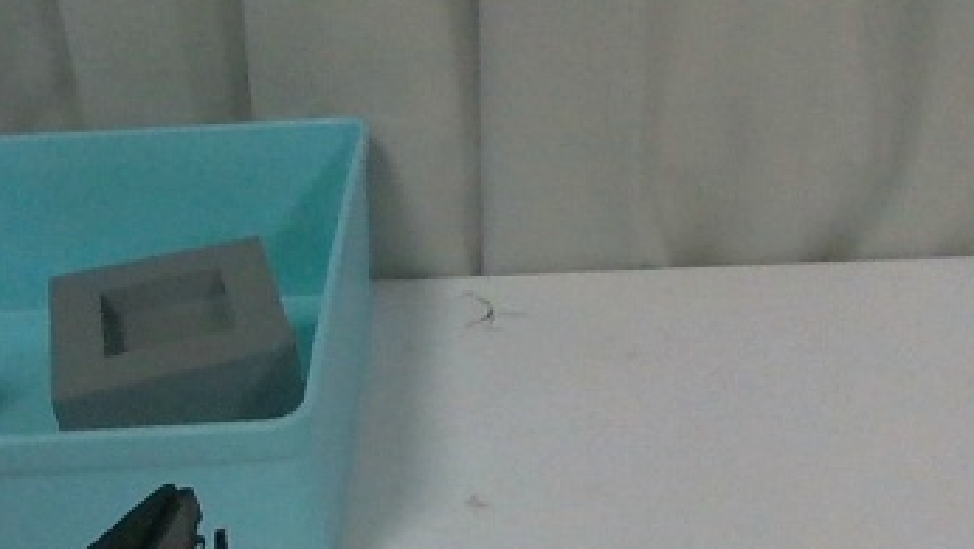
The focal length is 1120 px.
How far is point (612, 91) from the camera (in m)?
0.550
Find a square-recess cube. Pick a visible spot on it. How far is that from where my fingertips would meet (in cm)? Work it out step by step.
Where the fingertips would meet: at (606, 496), depth ≈ 10.0 cm
Square-recess cube: at (173, 336), depth ≈ 45.1 cm
Forward = object depth - fingertip depth = 45.1 - 10.0 = 35.1 cm
Right of the fingertips ≈ -14.7 cm
Down from the fingertips ≈ 1.4 cm
Straight-line distance = √(forward² + right² + down²) = √(35.1² + (-14.7)² + 1.4²) = 38.1 cm
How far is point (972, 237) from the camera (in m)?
0.620
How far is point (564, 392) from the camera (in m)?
0.529
